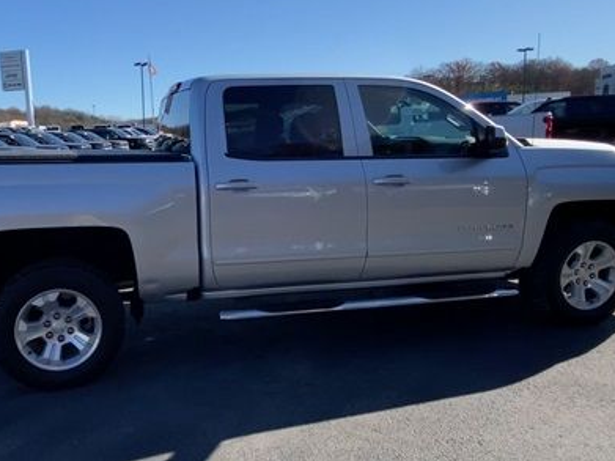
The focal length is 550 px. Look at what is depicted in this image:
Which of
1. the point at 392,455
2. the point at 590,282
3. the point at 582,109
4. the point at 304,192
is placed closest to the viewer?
the point at 392,455

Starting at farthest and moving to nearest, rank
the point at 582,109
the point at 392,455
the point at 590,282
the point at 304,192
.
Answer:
the point at 582,109, the point at 590,282, the point at 304,192, the point at 392,455

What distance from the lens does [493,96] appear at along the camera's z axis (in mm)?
44541

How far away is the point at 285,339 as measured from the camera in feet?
15.3

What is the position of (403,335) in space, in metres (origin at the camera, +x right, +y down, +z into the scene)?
(0.80, 0.89, 4.79)

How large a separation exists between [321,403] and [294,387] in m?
0.28

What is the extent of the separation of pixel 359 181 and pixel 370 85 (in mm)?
794

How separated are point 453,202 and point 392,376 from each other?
143 cm

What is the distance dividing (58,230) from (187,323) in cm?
177

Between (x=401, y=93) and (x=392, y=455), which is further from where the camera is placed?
(x=401, y=93)

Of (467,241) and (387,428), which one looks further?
(467,241)

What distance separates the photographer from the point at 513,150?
4671mm

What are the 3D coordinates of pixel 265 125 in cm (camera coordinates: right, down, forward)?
(-32, -78, 412)

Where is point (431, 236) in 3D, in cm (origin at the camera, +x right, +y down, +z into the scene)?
(95, 5, 445)

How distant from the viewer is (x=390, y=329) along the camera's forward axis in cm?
494

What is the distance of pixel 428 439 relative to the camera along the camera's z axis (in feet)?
10.4

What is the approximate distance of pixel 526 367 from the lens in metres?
4.18

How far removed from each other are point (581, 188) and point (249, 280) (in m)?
2.80

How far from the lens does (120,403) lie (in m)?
3.48

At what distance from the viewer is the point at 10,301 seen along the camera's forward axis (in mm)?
3429

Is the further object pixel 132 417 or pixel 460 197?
pixel 460 197

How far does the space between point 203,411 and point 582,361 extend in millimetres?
2780

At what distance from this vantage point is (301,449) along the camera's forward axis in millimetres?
3041
